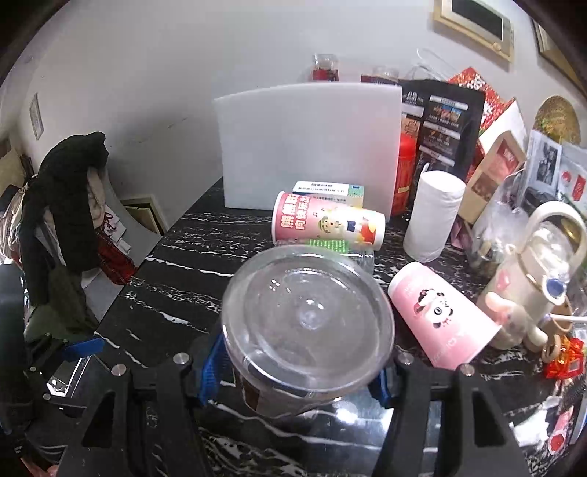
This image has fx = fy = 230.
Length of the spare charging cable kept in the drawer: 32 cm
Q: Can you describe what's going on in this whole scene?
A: A dark, marble-patterned tabletop is crowded with cups, packets and other household odds and ends, with a large white panel standing at the back. A clear, round-topped container is in front of the camera between dark gripper parts. Clothes hang in a heap on the left, and the wall behind is pale.
Q: Please compare the pink paper cup at pixel (327, 224) and the panda cup at pixel (440, 316) and say which is nearer to the camera.
A: the panda cup
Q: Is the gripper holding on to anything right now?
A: Yes, it appears to be holding a clear container with a round, see-through top.
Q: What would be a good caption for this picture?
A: A gripper reaches over a cluttered black marble-patterned table with a clear container and pink cups lying on their sides.
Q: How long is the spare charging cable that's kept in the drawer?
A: The spare charging cable is 32 cm long.
